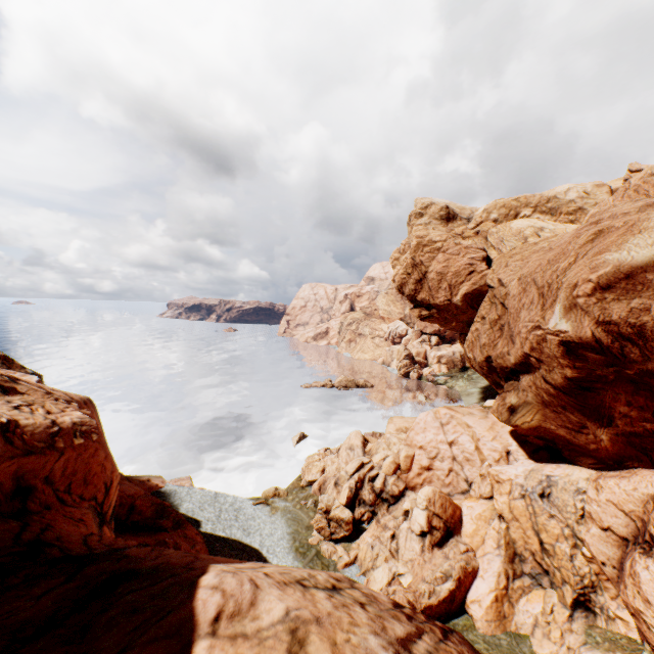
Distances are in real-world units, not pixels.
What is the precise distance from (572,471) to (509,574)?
8199 mm

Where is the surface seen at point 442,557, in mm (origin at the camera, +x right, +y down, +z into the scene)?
(8191, 16274, 23094)

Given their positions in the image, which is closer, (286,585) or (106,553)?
(286,585)

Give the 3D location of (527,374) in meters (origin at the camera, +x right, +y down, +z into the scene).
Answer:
(13.11, 3.10, 21.34)

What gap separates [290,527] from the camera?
2831 cm

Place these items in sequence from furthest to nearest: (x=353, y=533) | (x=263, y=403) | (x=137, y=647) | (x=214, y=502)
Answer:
(x=263, y=403)
(x=214, y=502)
(x=353, y=533)
(x=137, y=647)

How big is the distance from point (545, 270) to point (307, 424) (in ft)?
139

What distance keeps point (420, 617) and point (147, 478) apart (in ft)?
117

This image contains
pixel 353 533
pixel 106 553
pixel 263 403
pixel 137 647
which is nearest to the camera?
pixel 137 647

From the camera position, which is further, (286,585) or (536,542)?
(536,542)

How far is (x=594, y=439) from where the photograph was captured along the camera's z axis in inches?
757

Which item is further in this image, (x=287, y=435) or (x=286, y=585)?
(x=287, y=435)

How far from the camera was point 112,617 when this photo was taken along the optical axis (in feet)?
17.2

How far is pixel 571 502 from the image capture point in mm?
19938

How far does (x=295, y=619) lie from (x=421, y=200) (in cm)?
7449

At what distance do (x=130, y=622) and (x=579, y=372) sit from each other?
20.8 m

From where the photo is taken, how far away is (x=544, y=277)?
765 inches

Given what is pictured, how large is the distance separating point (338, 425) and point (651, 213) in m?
46.2

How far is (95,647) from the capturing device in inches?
187

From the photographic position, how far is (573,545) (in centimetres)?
1952

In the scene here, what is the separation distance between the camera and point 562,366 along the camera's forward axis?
59.0ft

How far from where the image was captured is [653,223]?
14742mm

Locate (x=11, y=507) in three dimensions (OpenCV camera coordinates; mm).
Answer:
(-8707, 4981, 9031)
